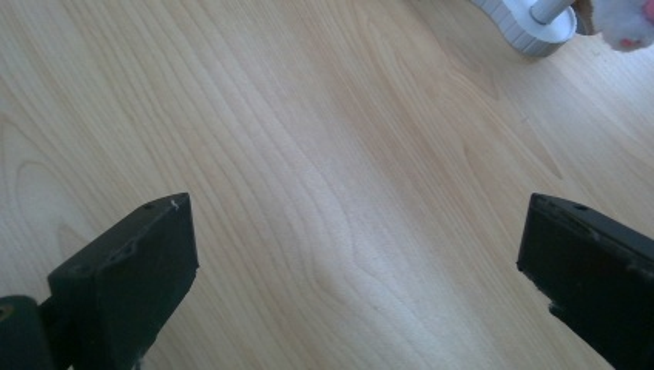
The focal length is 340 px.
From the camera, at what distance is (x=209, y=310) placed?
176 mm

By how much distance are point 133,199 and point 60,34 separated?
11.7cm

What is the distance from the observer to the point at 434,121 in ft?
0.76

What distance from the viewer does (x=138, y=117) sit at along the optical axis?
198 mm

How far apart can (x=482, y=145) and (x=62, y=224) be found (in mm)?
259

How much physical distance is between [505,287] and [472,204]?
0.06 meters

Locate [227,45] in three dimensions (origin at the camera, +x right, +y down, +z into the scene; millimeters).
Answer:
(-66, -93, 222)

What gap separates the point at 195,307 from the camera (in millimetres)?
175

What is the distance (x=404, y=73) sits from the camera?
24.0cm

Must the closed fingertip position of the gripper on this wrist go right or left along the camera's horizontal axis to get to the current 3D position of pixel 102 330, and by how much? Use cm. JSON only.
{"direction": "left", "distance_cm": 4.7}

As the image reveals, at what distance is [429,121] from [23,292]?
9.85 inches

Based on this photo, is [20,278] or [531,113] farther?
[531,113]

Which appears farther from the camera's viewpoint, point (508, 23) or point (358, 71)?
point (508, 23)

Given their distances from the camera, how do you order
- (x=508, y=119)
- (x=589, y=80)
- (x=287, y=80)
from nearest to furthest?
(x=287, y=80)
(x=508, y=119)
(x=589, y=80)

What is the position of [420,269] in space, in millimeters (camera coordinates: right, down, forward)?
(56, 51, 201)

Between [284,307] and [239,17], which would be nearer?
[284,307]

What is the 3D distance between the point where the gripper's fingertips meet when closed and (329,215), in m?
0.09

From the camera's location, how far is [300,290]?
18.7 cm

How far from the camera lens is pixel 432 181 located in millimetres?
219

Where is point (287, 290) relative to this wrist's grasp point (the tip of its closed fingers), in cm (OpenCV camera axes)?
(-3.0, 5.2, 7.3)

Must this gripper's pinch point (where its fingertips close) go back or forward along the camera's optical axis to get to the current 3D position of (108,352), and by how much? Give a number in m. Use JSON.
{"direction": "back", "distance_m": 0.054}

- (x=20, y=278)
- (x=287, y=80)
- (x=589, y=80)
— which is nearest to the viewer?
(x=20, y=278)

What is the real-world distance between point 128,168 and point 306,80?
121 mm

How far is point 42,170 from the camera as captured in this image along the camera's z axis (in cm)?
18.1

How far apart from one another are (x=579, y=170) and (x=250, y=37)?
25.2 centimetres

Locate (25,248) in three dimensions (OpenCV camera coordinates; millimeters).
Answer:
(-153, 33, 169)

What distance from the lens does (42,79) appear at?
19.5 centimetres
